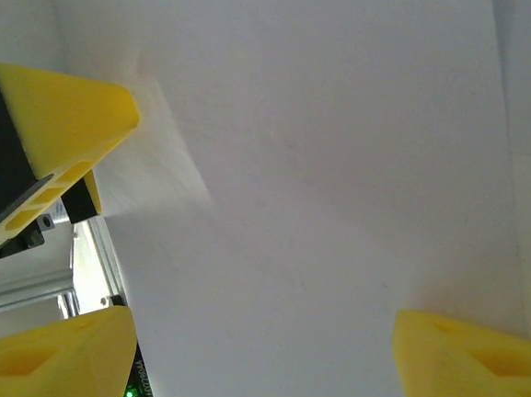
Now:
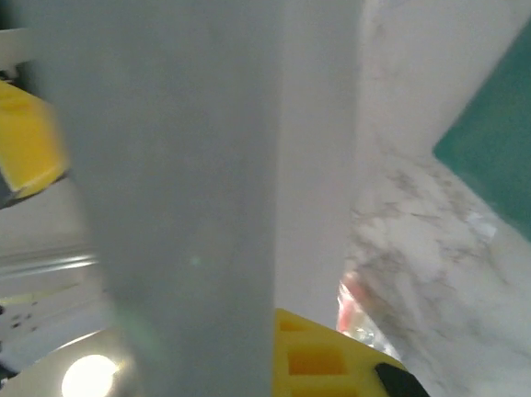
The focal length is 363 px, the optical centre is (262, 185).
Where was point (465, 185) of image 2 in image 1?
out of view
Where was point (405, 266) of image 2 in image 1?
out of view
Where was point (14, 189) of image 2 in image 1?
moved
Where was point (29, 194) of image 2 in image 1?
moved
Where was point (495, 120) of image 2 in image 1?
out of view
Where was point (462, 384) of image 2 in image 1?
out of view
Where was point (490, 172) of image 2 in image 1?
out of view
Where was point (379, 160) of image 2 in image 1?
out of view
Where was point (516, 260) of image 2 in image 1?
out of view
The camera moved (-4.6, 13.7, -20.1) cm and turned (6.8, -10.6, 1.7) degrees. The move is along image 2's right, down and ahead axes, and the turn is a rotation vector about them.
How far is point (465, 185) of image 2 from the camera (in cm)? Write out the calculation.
In image 1: out of view, so can't triangulate
Depth ≈ 24.0 cm
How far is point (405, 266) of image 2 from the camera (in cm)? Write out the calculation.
In image 1: out of view, so can't triangulate
Depth ≈ 29.4 cm
